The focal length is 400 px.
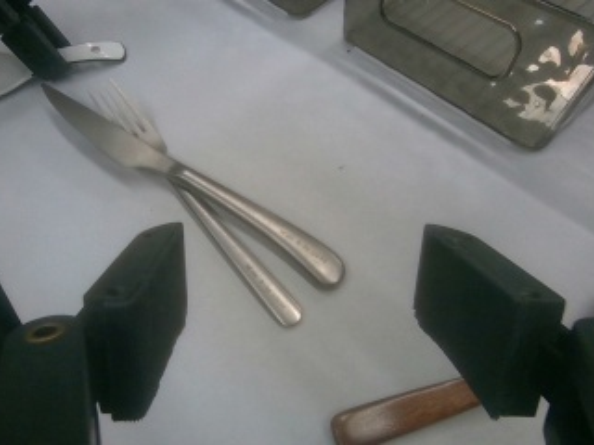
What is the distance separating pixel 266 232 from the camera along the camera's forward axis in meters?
0.215

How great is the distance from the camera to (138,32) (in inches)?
12.17

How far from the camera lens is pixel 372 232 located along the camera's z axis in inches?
8.52

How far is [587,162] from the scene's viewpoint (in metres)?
0.231

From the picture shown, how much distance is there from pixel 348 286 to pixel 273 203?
0.206ft

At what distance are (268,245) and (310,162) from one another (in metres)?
0.059

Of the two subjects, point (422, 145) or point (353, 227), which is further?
point (422, 145)

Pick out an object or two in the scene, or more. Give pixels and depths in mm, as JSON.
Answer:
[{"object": "steel knife", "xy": [151, 154], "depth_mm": 234}, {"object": "wooden handle", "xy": [401, 418], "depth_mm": 170}]

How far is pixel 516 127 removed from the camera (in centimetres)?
22.8

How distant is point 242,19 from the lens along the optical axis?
309 mm

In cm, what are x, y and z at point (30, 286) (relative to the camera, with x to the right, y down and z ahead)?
(-14.7, 3.5, 21.0)

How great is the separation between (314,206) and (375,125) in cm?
6.9

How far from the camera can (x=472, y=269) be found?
0.270ft

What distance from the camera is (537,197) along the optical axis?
222 millimetres

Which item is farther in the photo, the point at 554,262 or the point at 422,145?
the point at 422,145

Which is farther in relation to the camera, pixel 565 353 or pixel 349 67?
pixel 349 67

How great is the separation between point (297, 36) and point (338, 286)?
7.59 inches

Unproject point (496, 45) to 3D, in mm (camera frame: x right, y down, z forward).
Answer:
(97, -87, 205)
